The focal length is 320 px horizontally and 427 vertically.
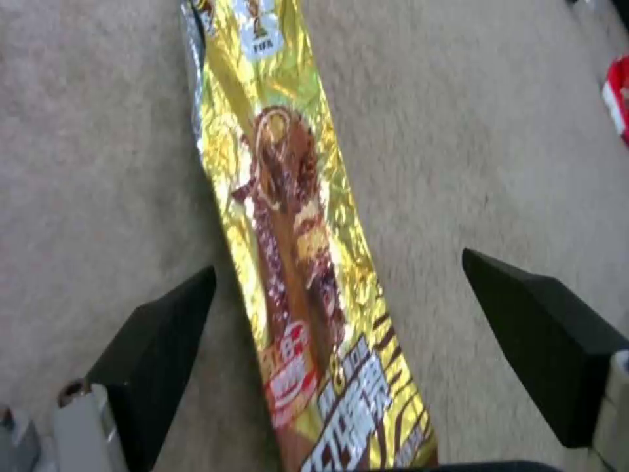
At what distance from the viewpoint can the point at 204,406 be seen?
0.11 metres

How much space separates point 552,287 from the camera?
9.3cm

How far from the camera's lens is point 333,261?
134 mm

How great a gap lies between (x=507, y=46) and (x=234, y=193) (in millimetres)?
382

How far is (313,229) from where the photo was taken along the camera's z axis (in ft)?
0.44

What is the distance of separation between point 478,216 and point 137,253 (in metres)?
0.22

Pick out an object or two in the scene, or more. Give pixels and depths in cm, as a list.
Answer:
- wrapper [289, 216]: 13.1 cm

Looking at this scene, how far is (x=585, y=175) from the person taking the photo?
0.39 metres

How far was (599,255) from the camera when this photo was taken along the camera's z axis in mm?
336

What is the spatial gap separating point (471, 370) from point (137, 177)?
18.1 cm

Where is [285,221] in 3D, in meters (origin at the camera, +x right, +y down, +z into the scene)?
(-0.011, -0.003, 0.129)

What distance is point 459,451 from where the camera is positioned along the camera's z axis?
0.525 feet

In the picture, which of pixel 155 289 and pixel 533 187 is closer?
pixel 155 289

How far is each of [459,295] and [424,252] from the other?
0.03m

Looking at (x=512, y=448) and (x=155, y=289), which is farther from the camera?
(x=512, y=448)

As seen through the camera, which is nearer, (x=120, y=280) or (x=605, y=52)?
(x=120, y=280)

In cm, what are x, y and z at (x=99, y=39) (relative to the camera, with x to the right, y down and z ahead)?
(-8.3, -5.6, 12.4)

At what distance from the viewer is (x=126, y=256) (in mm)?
108
